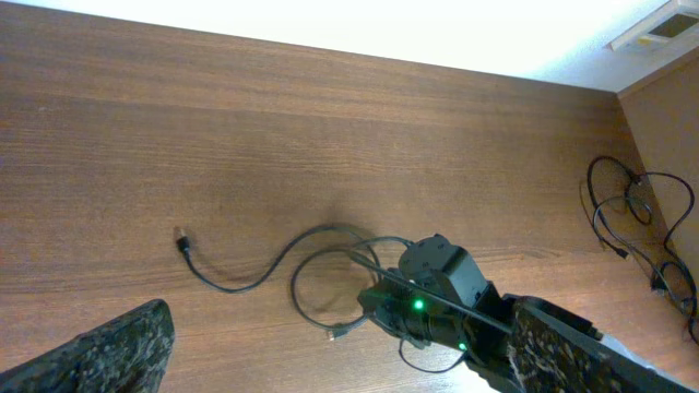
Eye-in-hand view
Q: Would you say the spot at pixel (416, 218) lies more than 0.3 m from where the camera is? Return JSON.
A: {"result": true}
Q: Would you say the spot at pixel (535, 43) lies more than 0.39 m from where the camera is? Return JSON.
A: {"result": true}
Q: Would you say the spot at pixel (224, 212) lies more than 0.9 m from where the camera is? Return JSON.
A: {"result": false}
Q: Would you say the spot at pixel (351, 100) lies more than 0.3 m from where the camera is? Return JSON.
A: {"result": true}
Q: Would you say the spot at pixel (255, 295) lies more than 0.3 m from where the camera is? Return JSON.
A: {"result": true}
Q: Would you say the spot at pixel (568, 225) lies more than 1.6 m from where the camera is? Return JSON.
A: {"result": false}
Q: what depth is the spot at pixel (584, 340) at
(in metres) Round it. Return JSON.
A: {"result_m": 0.07}
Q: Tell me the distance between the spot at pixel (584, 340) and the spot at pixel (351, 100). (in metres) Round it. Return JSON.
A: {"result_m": 0.62}
